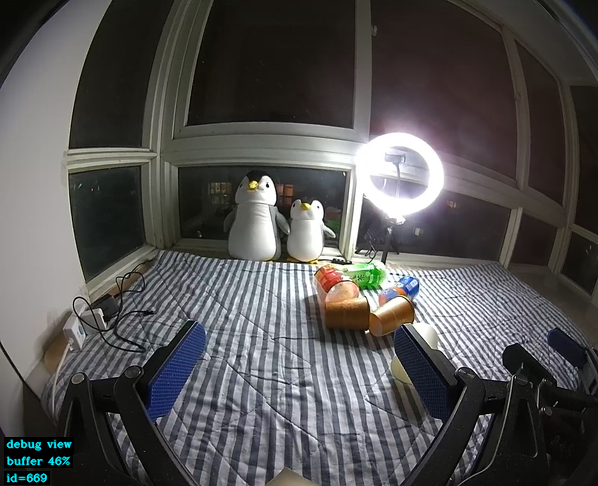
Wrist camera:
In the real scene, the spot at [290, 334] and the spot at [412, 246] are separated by 713 mm, point to point.
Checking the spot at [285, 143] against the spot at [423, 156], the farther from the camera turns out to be the spot at [285, 143].
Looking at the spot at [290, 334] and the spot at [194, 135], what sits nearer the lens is the spot at [290, 334].
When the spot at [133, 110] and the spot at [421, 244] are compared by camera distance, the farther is the spot at [421, 244].
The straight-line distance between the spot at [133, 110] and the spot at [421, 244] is 1266 mm.
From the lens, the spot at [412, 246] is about 906 mm away.
